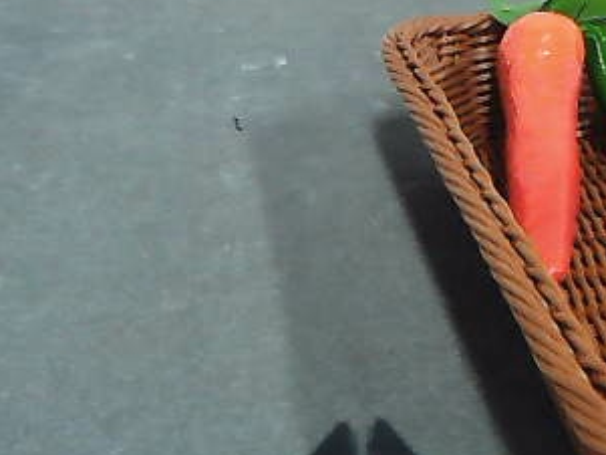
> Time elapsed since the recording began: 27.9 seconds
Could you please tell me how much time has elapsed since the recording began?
27.9 seconds have elapsed since the recording began.
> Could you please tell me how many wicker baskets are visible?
One basket
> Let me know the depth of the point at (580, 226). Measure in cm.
36.8 cm
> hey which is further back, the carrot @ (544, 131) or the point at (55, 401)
The carrot @ (544, 131)
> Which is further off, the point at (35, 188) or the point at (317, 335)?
The point at (35, 188)
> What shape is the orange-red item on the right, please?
Long and tapered
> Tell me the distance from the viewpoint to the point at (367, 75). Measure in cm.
53.2 cm
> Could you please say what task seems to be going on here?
The gripper seems to be picking up or placing vegetables at a basket.
